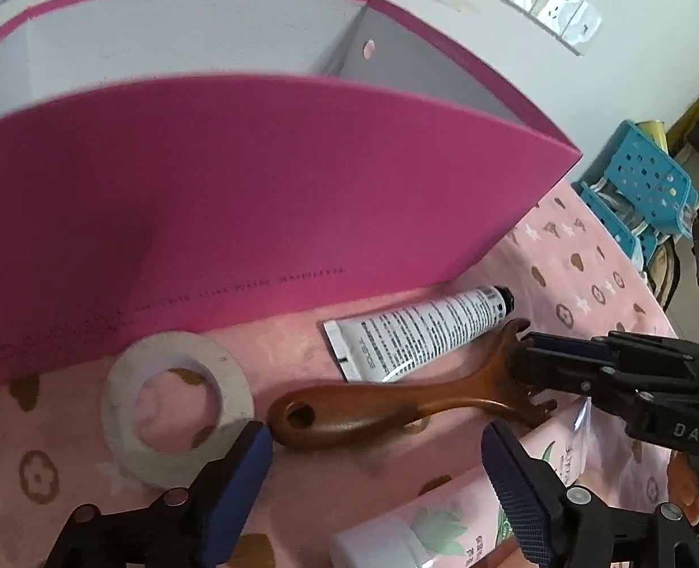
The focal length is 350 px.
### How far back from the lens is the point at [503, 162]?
Approx. 0.112 m.

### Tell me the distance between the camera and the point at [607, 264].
Approx. 0.303 m.

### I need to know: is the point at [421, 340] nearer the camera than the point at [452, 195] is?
No.

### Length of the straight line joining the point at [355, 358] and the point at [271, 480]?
Approx. 0.062 m.

